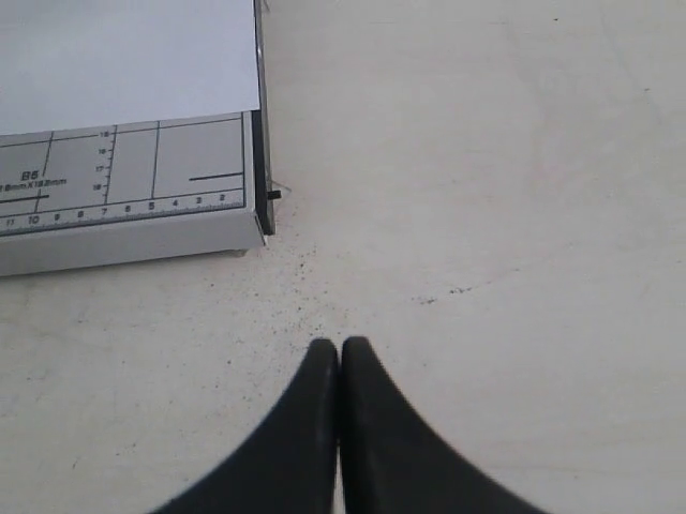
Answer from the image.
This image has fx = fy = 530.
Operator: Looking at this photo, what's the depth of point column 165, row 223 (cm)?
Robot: about 22.1 centimeters
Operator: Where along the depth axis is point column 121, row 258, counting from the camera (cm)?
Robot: about 24.2 centimeters
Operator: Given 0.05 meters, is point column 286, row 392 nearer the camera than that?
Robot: no
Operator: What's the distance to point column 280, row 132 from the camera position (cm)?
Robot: about 28.7 centimeters
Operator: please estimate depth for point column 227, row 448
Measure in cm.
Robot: about 20.9 centimeters
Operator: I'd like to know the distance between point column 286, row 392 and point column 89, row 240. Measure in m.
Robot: about 0.168 meters
